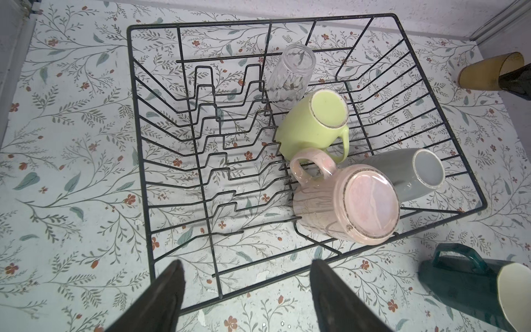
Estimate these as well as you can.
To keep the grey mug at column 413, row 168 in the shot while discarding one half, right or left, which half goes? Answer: left
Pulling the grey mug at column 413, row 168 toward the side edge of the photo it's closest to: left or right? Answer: right
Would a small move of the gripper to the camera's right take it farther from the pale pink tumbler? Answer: no
